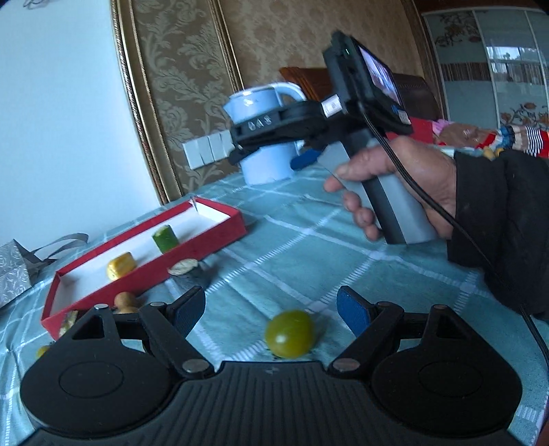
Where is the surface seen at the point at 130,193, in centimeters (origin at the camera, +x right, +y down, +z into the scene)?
(-45.6, -11.3, 73.6)

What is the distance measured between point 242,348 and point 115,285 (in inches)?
7.03

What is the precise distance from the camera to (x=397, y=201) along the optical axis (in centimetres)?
18.7

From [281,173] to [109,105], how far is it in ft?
1.948

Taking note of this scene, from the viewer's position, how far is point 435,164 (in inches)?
5.94

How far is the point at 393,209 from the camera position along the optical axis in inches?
7.57

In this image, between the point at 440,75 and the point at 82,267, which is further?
the point at 440,75

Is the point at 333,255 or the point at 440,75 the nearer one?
the point at 333,255

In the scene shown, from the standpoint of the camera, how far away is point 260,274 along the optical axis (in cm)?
26.7

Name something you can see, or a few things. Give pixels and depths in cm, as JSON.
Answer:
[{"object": "pale slice", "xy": [183, 266], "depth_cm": 26.2}, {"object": "round green fruit", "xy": [290, 333], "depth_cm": 15.1}, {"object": "red box", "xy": [144, 267], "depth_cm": 27.3}]

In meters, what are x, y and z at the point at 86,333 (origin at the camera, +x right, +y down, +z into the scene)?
(-0.068, 0.039, 0.070)

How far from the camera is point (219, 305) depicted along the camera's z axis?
9.23 inches

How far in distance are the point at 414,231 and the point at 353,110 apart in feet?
0.340

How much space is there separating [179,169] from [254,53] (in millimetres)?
586

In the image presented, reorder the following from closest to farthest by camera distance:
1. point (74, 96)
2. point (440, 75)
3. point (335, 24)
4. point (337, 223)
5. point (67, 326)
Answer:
point (67, 326), point (337, 223), point (74, 96), point (335, 24), point (440, 75)

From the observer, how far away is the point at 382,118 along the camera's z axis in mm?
177

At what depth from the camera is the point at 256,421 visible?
0.137 ft

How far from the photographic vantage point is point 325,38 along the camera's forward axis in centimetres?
107.6
